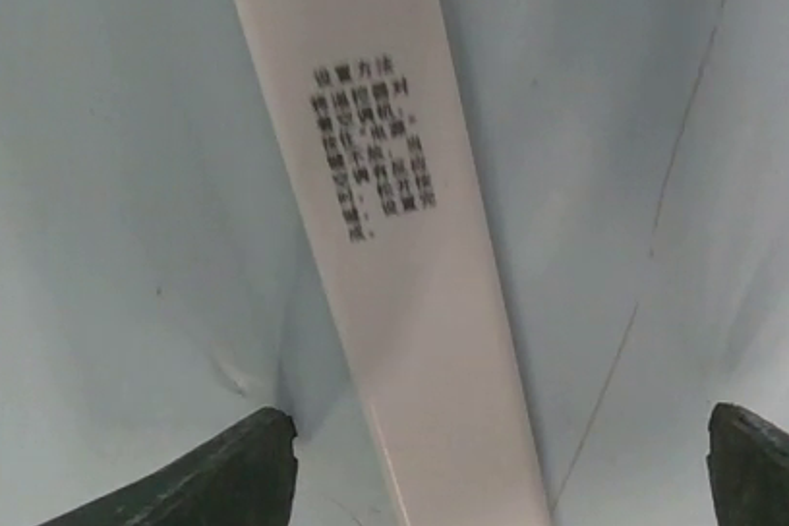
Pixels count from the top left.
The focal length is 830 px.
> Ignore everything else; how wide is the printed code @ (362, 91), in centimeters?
1.5
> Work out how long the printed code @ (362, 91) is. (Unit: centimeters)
2.5
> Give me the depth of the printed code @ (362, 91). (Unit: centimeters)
12.9
